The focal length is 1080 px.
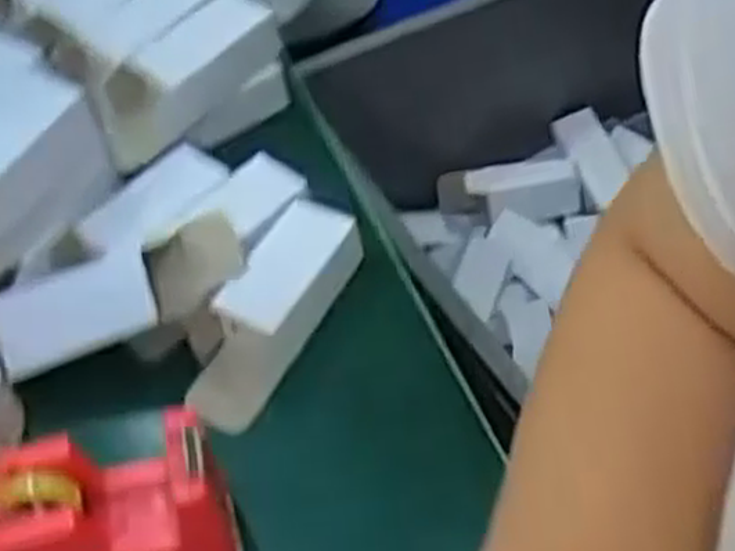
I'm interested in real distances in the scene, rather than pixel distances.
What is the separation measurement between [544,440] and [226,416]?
0.981 ft

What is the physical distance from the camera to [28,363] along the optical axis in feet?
1.907

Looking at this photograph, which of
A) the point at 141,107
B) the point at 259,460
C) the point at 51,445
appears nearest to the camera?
the point at 51,445

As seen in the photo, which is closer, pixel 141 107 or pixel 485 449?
pixel 485 449

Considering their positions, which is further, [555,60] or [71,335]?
[555,60]

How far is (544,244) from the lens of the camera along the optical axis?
1.009 m

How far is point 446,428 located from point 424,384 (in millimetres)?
28

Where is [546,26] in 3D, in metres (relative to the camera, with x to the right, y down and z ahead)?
(0.169, -0.235, 1.013)

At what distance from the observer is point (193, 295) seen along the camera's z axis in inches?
23.34

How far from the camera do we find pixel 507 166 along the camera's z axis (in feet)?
3.417

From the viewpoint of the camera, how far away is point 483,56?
1008mm

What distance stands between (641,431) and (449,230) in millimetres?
744

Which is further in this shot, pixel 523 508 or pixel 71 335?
pixel 71 335

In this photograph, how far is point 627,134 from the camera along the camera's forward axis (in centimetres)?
108.3

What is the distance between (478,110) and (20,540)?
700 mm

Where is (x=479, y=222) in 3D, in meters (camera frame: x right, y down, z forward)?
(0.111, -0.053, 1.056)

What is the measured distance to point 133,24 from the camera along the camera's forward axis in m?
0.724

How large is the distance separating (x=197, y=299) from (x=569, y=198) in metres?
0.541

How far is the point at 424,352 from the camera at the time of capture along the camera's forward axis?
2.004 ft

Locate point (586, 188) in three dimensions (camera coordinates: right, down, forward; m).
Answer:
(0.214, -0.085, 1.047)

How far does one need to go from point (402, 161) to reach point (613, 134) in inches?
8.50

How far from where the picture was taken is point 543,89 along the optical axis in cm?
107.9

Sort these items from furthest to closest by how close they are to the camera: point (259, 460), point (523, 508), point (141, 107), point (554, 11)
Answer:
point (554, 11) > point (141, 107) > point (259, 460) > point (523, 508)
